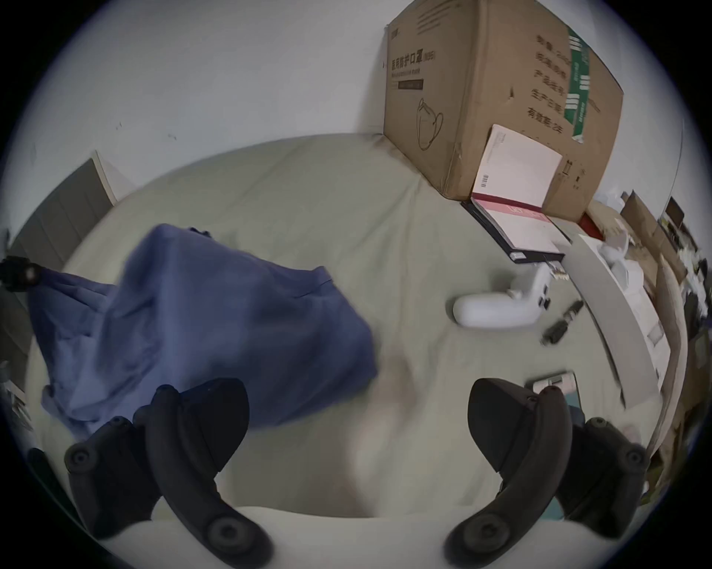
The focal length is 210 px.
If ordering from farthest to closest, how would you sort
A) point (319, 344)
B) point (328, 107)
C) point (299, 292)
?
point (328, 107)
point (299, 292)
point (319, 344)

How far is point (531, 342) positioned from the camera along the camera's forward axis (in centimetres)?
16.5

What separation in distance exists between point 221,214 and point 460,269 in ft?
1.23

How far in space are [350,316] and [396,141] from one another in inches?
25.29

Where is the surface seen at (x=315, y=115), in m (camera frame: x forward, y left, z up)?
(0.632, 0.158, 0.655)

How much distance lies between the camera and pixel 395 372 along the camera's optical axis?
0.502ft

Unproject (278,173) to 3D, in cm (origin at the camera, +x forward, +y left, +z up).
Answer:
(40.6, 17.2, 24.8)

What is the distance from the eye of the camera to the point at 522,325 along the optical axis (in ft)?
0.56

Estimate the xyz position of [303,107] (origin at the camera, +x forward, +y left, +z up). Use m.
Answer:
(0.601, 0.200, 0.675)

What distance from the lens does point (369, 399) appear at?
0.458 feet

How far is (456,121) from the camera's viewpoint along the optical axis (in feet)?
0.84

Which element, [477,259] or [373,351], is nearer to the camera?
[373,351]

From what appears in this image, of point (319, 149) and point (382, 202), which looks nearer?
point (382, 202)

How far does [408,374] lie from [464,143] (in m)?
0.35

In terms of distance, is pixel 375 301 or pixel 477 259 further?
pixel 477 259

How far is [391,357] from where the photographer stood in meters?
0.16

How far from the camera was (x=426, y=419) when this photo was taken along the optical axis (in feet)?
0.42

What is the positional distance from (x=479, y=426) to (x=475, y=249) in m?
0.24

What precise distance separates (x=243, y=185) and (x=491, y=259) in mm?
472

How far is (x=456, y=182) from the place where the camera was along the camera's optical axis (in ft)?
1.05

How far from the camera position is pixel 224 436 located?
56 millimetres

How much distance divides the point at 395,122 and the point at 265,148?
0.45 m

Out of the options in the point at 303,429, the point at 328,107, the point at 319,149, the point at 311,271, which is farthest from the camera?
the point at 328,107
